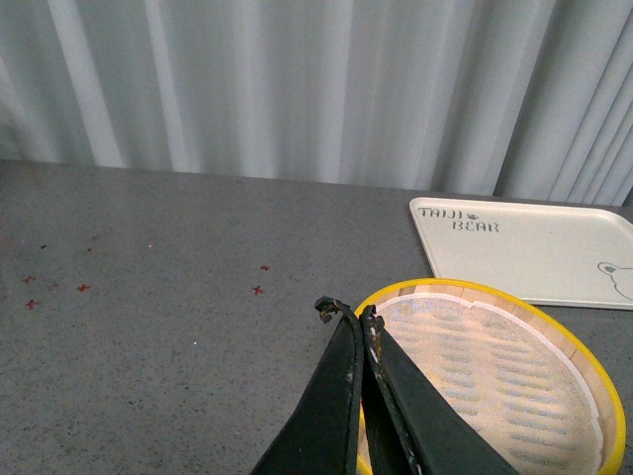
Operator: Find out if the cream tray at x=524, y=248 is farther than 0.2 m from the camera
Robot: yes
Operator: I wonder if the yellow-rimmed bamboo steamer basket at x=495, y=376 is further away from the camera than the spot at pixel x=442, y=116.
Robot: no
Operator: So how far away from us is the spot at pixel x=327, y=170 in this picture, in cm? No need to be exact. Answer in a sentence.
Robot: In camera coordinates, the spot at pixel x=327, y=170 has a depth of 74 cm.
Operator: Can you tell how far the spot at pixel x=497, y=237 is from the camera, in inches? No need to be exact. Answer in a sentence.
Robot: The spot at pixel x=497, y=237 is at a depth of 24 in.
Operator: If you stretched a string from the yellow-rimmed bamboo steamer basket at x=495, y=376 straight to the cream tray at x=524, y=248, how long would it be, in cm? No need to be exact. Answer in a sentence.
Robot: The direct distance between the yellow-rimmed bamboo steamer basket at x=495, y=376 and the cream tray at x=524, y=248 works out to 30 cm.
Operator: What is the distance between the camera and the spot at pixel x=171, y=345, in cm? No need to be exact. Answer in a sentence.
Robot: From where the picture was taken, the spot at pixel x=171, y=345 is about 39 cm away.
